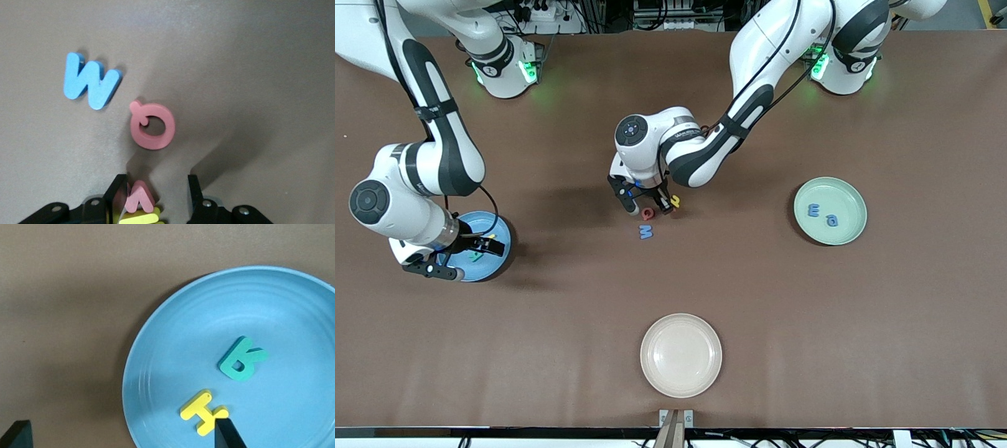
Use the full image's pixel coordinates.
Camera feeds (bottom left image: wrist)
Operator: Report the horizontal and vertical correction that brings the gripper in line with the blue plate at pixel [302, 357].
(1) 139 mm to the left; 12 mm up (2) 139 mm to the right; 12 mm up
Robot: (2)
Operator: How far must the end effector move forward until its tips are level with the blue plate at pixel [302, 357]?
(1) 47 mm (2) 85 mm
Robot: (2)
